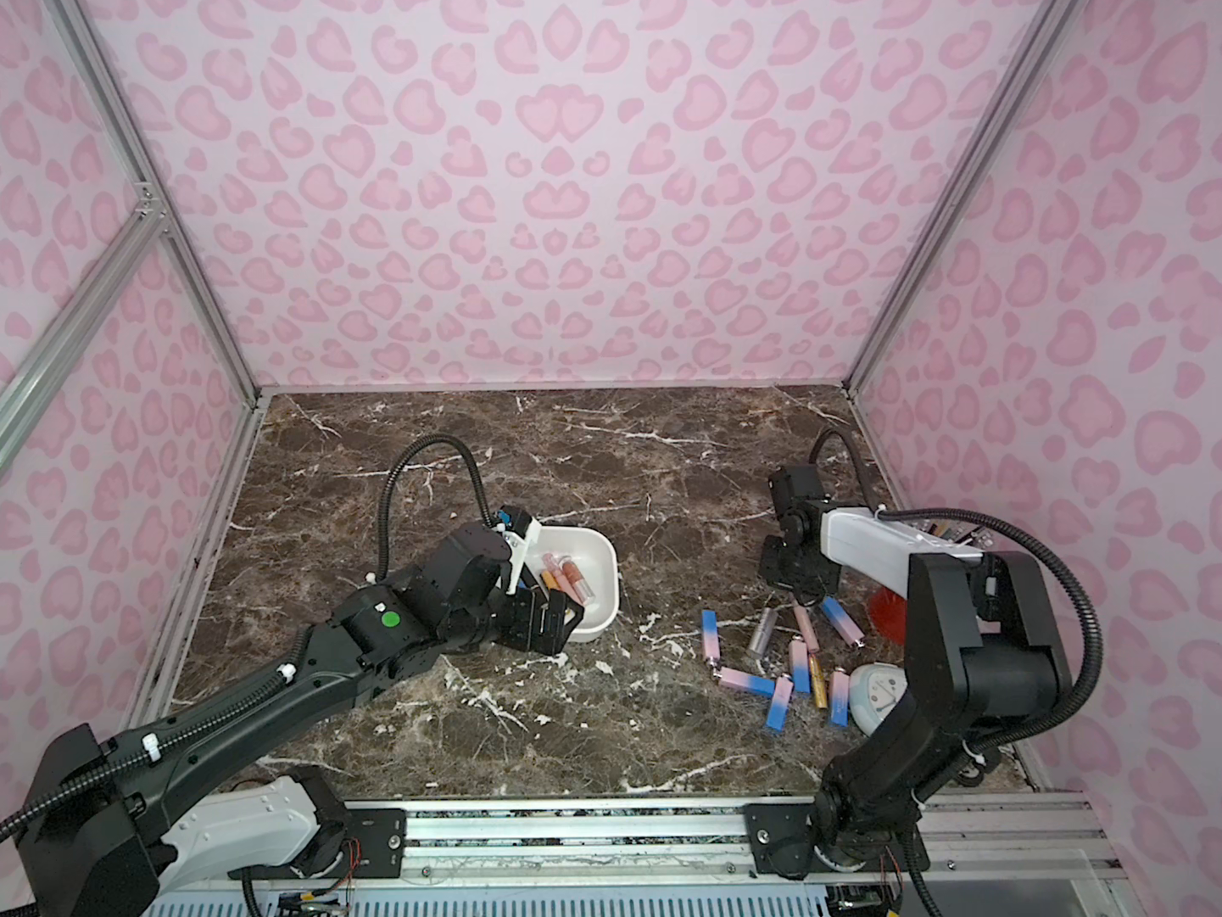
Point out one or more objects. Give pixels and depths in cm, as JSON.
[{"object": "aluminium base rail", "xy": [954, 840], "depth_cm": 76.0}, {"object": "aluminium corner frame post", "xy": [122, 114], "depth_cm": 85.0}, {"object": "diagonal aluminium frame bar", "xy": [25, 392], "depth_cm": 68.8}]
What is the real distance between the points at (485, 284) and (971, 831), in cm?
101.9
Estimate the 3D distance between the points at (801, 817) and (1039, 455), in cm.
57.0
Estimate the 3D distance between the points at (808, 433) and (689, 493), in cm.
28.0
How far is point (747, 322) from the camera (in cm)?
117.4
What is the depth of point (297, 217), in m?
1.01
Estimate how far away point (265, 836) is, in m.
0.58
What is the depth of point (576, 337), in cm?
119.0
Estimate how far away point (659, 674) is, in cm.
88.5
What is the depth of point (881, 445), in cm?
120.2
